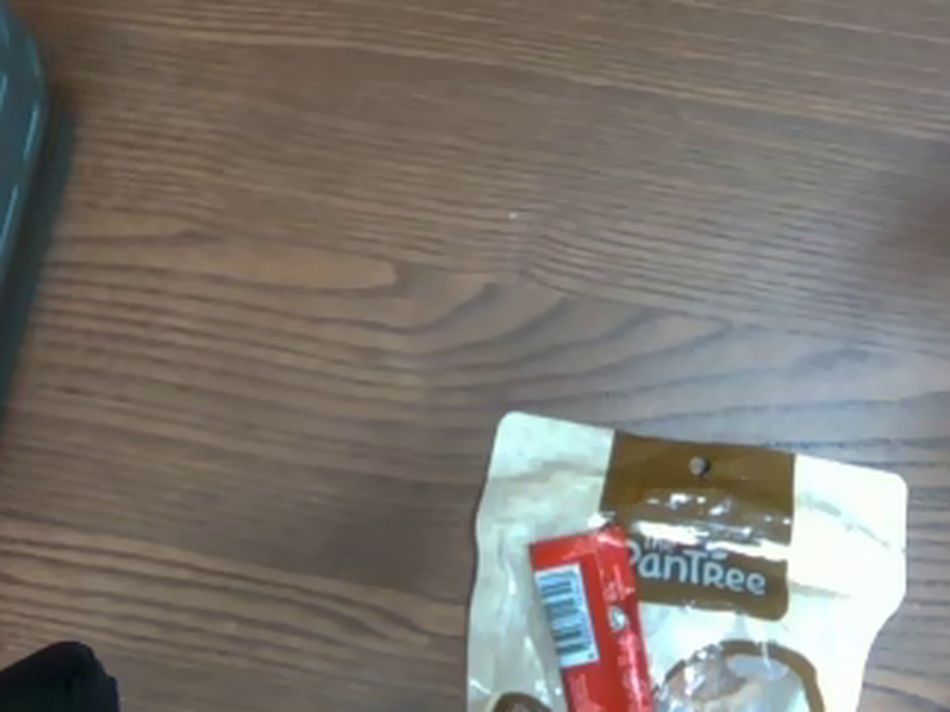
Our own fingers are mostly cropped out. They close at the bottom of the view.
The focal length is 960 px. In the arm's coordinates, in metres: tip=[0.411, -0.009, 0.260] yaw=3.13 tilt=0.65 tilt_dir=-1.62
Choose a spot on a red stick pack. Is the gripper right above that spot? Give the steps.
Red stick pack: pixel (583, 563)
Where the gripper would land: (579, 596)
Offset right in the image ~ 0.002 m
Offset up in the image ~ 0.011 m
Image right, in the arm's axes = (cos(yaw), sin(yaw)) = (cos(3.13), sin(3.13)) = (-1.000, 0.012)
Image up, in the arm's axes = (-sin(yaw), cos(yaw)) = (-0.012, -1.000)
Move = offset right * image right + offset up * image up = 0.002 * (-1.000, 0.012) + 0.011 * (-0.012, -1.000) = (-0.002, -0.011) m
Target = tip + move = (0.411, -0.009) + (-0.002, -0.011) = (0.409, -0.020) m
Length of the move = sqrt((-0.002)**2 + (-0.011)**2) = 0.011 m
Lined up (within 0.02 m)? 0.011 < 0.02, so yes
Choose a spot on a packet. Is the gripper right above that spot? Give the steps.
Packet: pixel (766, 531)
Where the gripper would land: (579, 596)
Offset right in the image ~ 0.067 m
Offset up in the image ~ 0.023 m
Image right, in the arm's axes = (cos(yaw), sin(yaw)) = (cos(3.13), sin(3.13)) = (-1.000, 0.012)
Image up, in the arm's axes = (-sin(yaw), cos(yaw)) = (-0.012, -1.000)
Move = offset right * image right + offset up * image up = 0.067 * (-1.000, 0.012) + 0.023 * (-0.012, -1.000) = (-0.067, -0.022) m
Target = tip + move = (0.411, -0.009) + (-0.067, -0.022) = (0.344, -0.031) m
Length of the move = sqrt((-0.067)**2 + (-0.022)**2) = 0.071 m
Lined up (within 0.02 m)? 0.071 >= 0.02, so no
